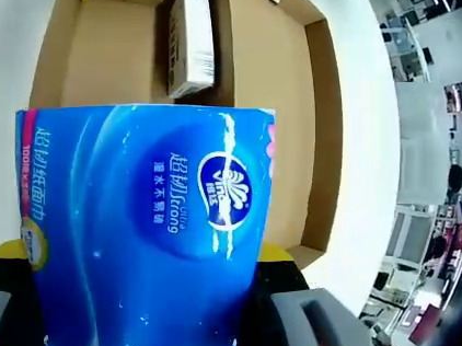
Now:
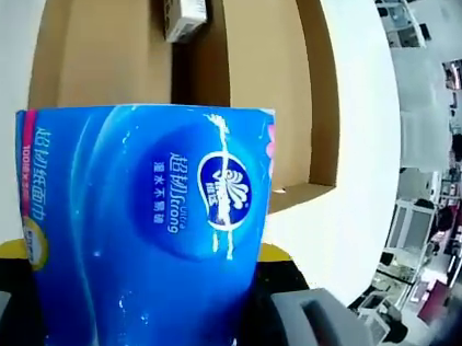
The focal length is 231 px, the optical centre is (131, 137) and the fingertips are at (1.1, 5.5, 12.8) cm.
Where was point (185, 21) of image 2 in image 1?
[190, 84]
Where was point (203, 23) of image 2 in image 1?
[209, 86]
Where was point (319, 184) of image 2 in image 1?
[313, 248]
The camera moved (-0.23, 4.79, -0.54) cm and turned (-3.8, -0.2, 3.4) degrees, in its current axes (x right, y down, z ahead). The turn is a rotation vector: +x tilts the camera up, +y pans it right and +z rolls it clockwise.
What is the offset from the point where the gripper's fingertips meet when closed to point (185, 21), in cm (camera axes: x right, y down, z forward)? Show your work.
Same point in image 1: (190, 84)
Lens distortion: too large to triangulate
Depth ≈ 20.4 cm
Right of the camera ≈ 5.4 cm
Down from the camera ≈ -11.5 cm
Offset = (right, down, depth) - fingertips = (5.4, -11.5, 20.4) - (1.1, 5.5, 12.8) = (4.3, -17.0, 7.6) cm
Is that point where the fingertips would close? no
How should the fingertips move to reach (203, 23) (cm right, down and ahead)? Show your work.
Same point in image 1: (209, 86)
Lens distortion: too large to triangulate
Depth ≈ 20.6 cm
Right of the camera ≈ 7.3 cm
Down from the camera ≈ -11.6 cm
Offset = (right, down, depth) - fingertips = (7.3, -11.6, 20.6) - (1.1, 5.5, 12.8) = (6.2, -17.1, 7.8) cm
Is that point where the fingertips would close? no
